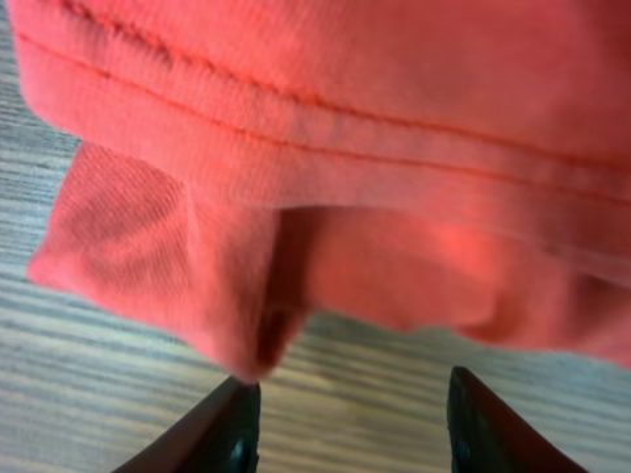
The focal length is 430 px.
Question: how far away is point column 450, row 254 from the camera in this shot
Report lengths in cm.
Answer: 7.7 centimeters

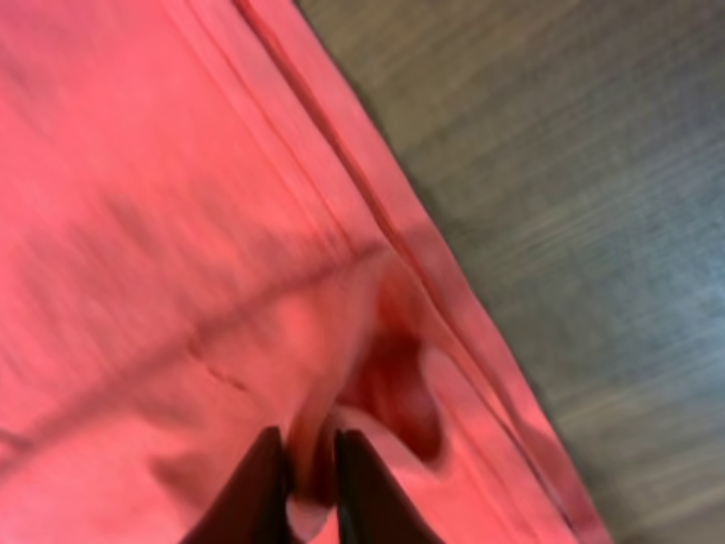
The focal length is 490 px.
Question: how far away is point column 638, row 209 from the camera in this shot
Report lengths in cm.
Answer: 12.2 centimeters

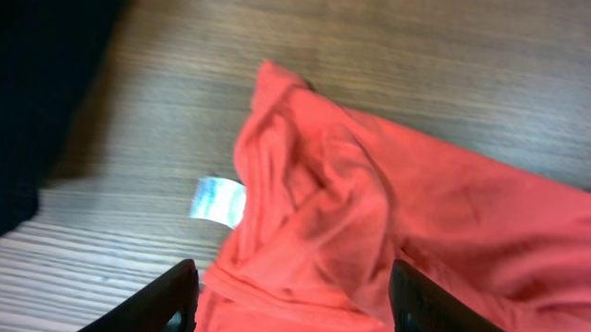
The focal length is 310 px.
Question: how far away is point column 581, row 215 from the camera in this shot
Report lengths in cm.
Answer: 23.0 centimeters

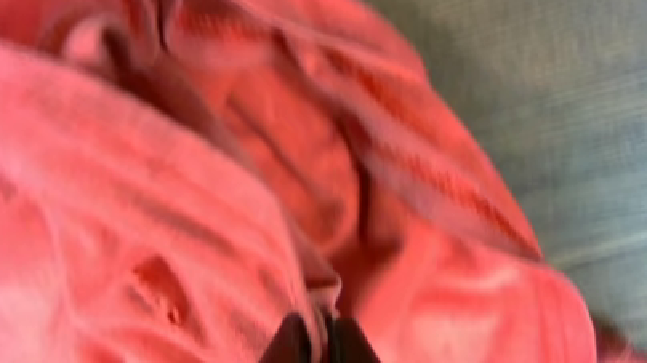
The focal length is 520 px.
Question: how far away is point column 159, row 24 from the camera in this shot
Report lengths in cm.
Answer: 14.8 centimeters

